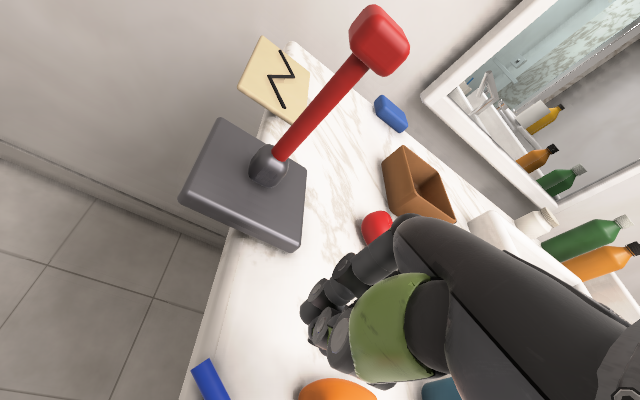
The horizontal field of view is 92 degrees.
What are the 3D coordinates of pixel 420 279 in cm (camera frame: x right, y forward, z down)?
(2.9, 9.0, 2.3)

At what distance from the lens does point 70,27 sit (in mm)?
692

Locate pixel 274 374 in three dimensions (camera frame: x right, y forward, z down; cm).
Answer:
(-3.1, 21.3, 12.1)

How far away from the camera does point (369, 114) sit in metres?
0.635

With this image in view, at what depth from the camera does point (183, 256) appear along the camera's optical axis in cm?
116.0

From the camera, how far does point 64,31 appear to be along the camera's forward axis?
0.698 m

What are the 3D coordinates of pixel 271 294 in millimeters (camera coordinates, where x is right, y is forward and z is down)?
(-39, 247, 76)

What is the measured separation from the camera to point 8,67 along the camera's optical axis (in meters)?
0.761

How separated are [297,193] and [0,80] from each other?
0.970m

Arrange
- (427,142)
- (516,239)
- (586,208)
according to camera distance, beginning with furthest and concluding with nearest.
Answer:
(586,208) > (427,142) > (516,239)

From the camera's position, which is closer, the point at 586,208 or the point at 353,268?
the point at 353,268

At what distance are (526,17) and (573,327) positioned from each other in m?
0.752

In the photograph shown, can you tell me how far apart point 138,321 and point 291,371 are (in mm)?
945

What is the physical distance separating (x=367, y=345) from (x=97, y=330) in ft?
3.511

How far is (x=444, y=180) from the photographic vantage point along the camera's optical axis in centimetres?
71.4

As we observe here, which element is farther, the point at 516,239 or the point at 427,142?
the point at 427,142

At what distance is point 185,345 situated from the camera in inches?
39.39

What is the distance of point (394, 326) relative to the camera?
85 millimetres

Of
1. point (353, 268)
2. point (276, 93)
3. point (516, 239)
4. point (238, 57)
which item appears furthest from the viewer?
point (238, 57)

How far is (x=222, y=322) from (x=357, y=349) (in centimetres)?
14.3

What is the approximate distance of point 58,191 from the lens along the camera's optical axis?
101.2cm

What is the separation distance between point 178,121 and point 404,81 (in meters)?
0.614

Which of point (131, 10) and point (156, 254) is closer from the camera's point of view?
point (131, 10)
